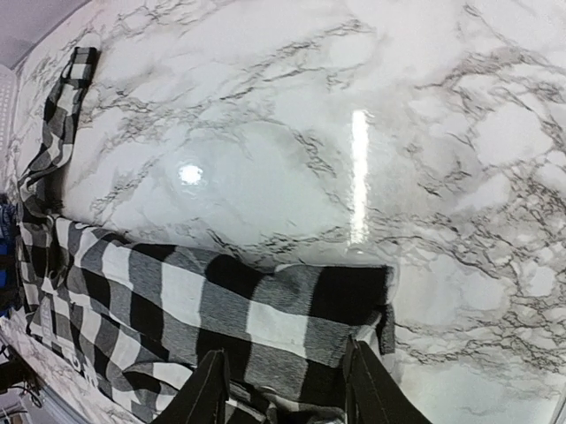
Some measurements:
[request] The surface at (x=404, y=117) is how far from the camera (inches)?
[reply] About 7.1 in.
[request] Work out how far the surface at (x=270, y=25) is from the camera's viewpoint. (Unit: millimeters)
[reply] The surface at (x=270, y=25) sits about 217 mm away.
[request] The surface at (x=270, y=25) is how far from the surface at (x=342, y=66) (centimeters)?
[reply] About 7.4 cm, straight-line.
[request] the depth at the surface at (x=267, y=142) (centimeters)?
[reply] I'd say 22.1 cm.
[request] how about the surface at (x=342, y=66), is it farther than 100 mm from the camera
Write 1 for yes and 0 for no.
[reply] 1
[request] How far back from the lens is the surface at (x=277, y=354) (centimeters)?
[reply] Approximately 17.7 cm.
